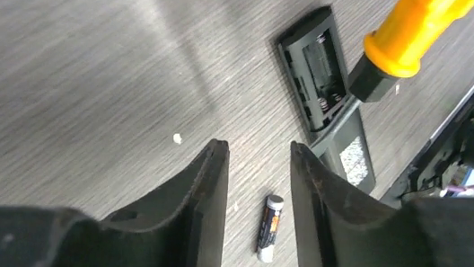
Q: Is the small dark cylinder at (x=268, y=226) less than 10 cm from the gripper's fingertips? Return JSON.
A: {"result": true}
